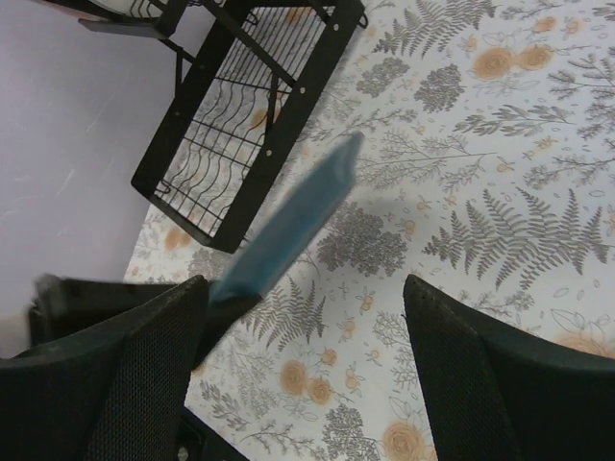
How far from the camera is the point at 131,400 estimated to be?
0.09 m

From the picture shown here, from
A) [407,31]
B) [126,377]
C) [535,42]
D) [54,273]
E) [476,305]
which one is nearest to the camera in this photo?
[126,377]

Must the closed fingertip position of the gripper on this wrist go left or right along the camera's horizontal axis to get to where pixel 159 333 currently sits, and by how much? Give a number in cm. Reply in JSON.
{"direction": "left", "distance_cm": 3.8}

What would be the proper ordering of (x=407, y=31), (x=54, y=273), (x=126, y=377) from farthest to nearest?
(x=54, y=273)
(x=407, y=31)
(x=126, y=377)

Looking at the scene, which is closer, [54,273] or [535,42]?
[535,42]

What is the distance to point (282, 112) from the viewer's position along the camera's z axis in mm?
492

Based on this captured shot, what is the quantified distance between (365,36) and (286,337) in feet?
1.42

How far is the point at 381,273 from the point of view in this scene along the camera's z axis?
42.3 cm

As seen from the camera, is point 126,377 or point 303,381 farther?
point 303,381

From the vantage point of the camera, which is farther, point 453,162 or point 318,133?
point 318,133

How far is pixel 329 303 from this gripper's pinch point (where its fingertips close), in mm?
310

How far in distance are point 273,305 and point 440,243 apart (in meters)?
0.23

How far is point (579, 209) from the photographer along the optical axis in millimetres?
327

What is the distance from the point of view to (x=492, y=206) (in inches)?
14.61

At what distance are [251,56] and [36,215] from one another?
0.47 metres

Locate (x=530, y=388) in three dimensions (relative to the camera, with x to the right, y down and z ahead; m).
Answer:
(0.038, 0.026, 0.063)

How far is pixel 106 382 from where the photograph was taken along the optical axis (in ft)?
0.25

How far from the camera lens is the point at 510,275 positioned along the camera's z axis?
34.6cm

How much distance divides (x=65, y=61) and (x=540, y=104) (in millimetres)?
724

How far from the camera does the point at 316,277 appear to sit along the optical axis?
0.47 m

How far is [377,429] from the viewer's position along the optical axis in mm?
379

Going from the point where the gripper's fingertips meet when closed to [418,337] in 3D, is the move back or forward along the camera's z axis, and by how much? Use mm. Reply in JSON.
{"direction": "back", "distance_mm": 22}

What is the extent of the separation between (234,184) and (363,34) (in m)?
0.29

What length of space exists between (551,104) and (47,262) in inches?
31.57

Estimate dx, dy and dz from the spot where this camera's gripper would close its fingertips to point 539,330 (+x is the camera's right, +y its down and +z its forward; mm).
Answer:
(200, 63, 172)

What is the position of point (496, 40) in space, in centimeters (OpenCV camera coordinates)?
(21.0, -21.6, 41.6)

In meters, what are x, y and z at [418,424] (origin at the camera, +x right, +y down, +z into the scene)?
(0.105, 0.181, 0.357)
